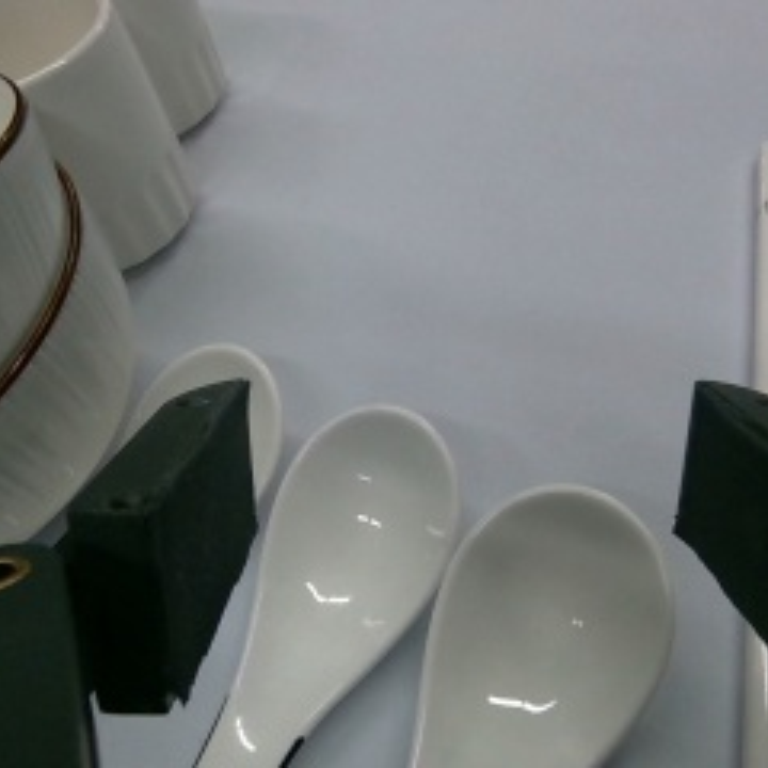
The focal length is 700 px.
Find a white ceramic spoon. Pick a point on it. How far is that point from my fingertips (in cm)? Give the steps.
Where the fingertips would meet: pixel (465, 424), depth ≈ 11.2 cm
White ceramic spoon: pixel (552, 616), depth ≈ 13.8 cm
Ahead = object depth − fingertip depth = 13.8 − 11.2 = 2.6 cm
Right of the fingertips ≈ 1.9 cm
Down from the fingertips ≈ 4.0 cm
Total distance = √(ahead² + right² + down²) = √(2.6² + 1.9² + 4.0²) = 5.1 cm
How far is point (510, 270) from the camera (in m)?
0.205
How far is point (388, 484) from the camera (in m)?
0.153
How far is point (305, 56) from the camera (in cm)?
28.5
